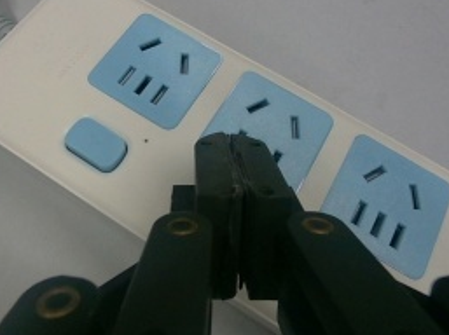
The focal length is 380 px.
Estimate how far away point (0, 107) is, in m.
0.12
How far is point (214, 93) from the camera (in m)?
0.12
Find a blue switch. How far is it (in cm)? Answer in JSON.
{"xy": [95, 143], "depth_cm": 11.4}
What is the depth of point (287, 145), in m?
0.12
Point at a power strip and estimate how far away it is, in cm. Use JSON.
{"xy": [105, 84], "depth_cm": 12.2}
